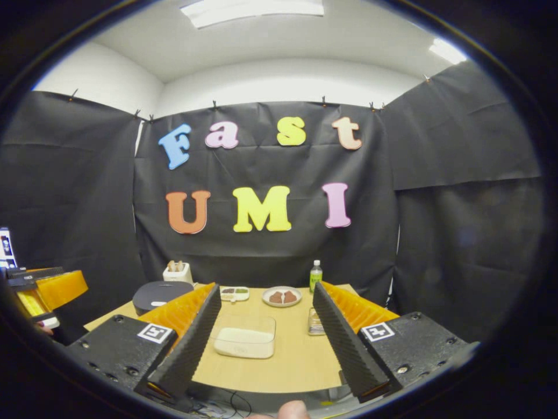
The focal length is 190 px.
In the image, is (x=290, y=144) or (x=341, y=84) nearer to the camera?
(x=290, y=144)

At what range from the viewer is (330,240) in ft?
3.674

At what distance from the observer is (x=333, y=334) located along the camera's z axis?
0.290 ft

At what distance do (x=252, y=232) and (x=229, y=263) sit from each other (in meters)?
0.267

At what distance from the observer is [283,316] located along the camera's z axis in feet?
2.249

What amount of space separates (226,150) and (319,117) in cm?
71.5

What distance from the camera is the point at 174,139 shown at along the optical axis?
1051 mm

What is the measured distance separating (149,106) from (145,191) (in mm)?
1280

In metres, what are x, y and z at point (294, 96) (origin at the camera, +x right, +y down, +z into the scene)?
(0.171, -1.148, 1.380)

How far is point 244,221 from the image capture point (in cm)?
112.7

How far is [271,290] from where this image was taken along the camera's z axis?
0.927 meters

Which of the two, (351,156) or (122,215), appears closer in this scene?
(122,215)

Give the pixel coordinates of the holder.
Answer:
[315, 322]

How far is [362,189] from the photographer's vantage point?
113.6 centimetres

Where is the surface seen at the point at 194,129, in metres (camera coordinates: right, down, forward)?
(-0.573, -0.640, 1.090)

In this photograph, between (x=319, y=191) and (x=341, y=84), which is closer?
(x=319, y=191)

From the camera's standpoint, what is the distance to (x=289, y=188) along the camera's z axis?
1.151m

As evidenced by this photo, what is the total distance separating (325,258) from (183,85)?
7.844 feet
